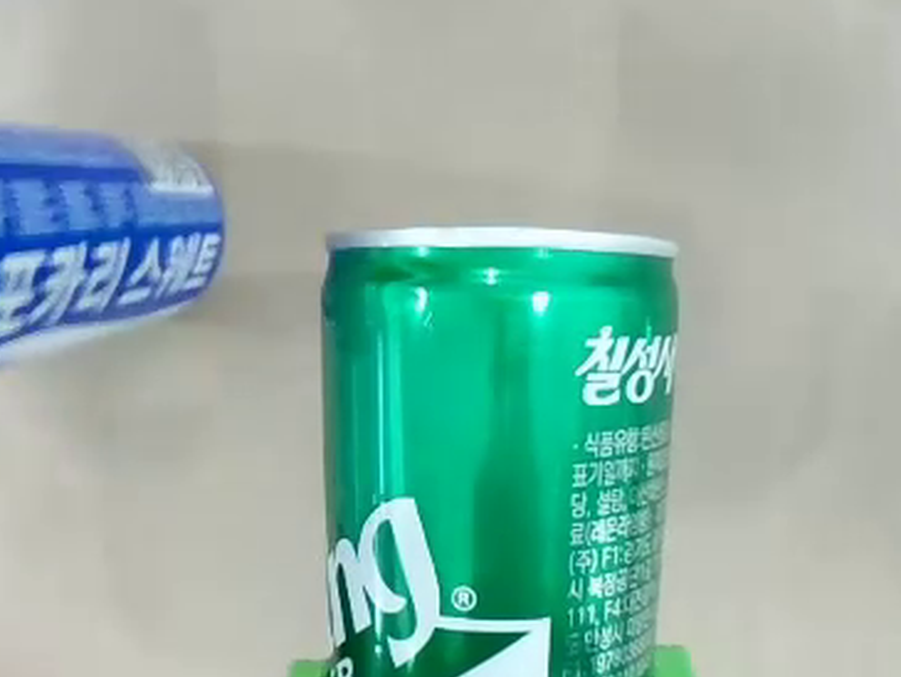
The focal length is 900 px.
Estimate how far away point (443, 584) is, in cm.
11.2
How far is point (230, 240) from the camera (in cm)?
24.2
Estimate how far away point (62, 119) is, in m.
0.234
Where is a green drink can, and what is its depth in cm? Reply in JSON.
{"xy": [497, 357], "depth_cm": 10.6}
